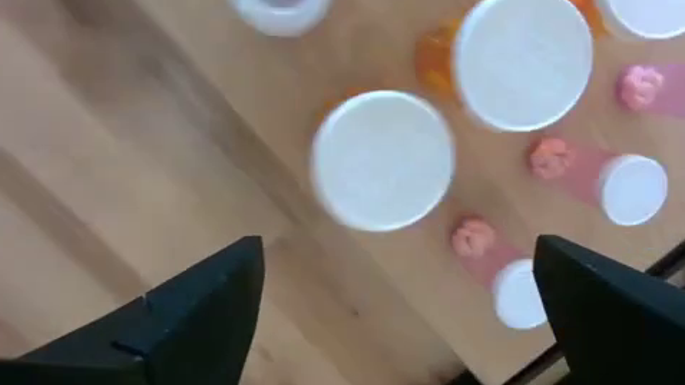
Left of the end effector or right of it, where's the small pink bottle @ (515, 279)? right
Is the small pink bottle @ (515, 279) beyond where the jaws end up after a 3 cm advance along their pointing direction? yep
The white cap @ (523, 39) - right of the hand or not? yep
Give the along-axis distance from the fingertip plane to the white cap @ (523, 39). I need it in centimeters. 5.5
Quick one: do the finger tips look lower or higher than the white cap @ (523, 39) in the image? lower
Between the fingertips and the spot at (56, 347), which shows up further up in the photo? the fingertips
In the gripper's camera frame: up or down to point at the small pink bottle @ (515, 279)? down
